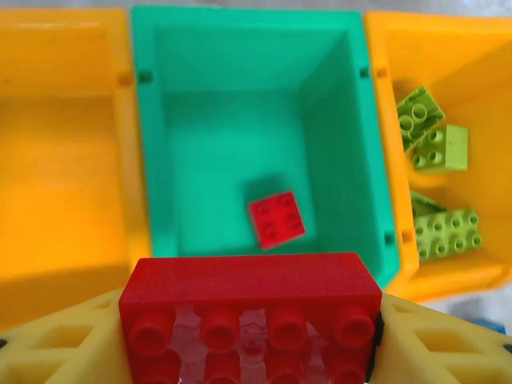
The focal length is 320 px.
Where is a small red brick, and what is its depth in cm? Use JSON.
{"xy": [276, 218], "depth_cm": 20.9}
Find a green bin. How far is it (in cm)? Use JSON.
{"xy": [232, 72], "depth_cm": 19.8}
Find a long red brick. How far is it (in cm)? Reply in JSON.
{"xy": [250, 292], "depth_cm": 7.5}
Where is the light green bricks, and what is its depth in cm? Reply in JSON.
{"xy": [422, 116], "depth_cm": 23.7}
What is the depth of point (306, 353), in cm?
7.8
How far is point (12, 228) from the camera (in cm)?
19.7
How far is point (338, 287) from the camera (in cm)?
7.7
